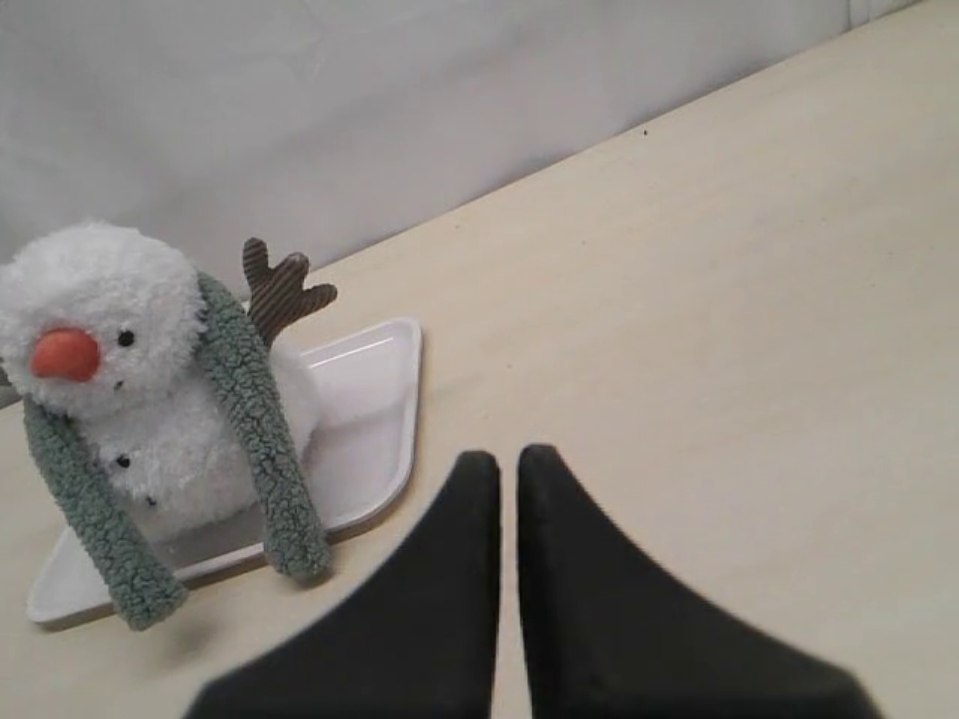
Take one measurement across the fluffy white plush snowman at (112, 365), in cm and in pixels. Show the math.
Physical size: about 17.7 cm
Edge pixels: (75, 226), (159, 540)
Size in the image = sqrt((159 - 75)^2 + (540 - 226)^2) = 325 px
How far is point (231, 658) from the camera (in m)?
0.368
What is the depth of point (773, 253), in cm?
45.0
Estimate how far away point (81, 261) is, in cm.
36.8
